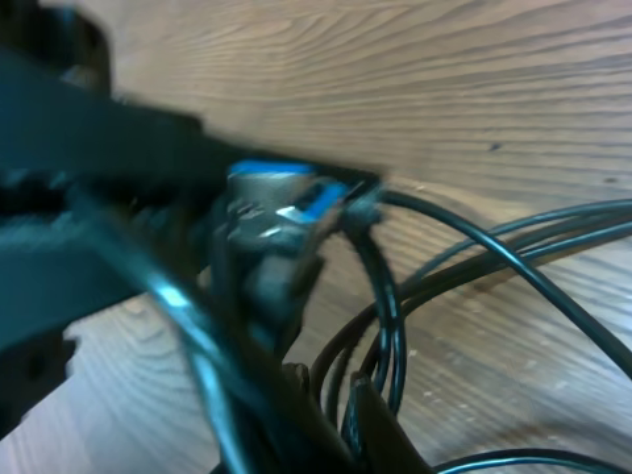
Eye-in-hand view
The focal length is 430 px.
Prompt: Give me the depth of pixel (418,298).
A: 21.1 cm
B: 6.6 cm
C: 3.7 cm
D: 11.8 cm
Response: A

Prompt: Does pixel (233,340) appear closer to the camera than pixel (514,275) in this picture?
A: Yes
B: No
Response: A

Prompt: Work out how far pixel (547,63) is from the camera's viewpoint.
A: 5.1 cm
B: 10.3 cm
C: 20.8 cm
Response: C

Prompt: Out of pixel (182,208) and pixel (349,271), which one is the farther away?
A: pixel (349,271)
B: pixel (182,208)
Response: A

